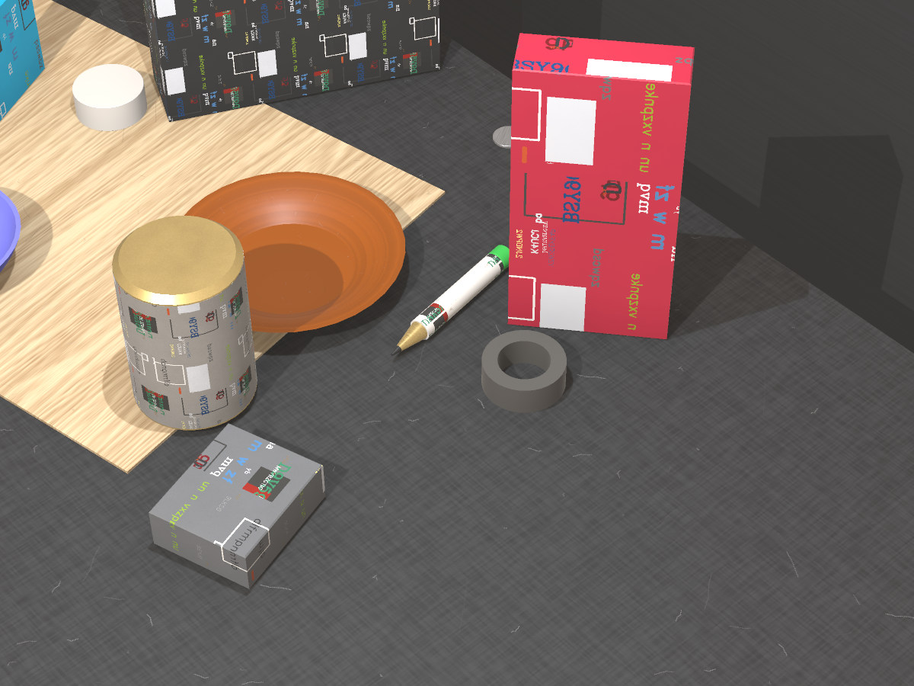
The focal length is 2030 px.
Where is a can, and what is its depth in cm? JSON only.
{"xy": [186, 322], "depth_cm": 113.0}
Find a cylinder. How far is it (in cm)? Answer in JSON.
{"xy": [110, 97], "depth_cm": 138.8}
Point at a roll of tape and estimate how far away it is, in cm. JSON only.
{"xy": [522, 389], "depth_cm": 119.7}
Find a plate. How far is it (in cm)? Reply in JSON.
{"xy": [308, 246], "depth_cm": 130.5}
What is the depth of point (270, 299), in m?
1.270
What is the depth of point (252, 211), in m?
1.319
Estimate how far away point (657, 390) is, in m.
1.221
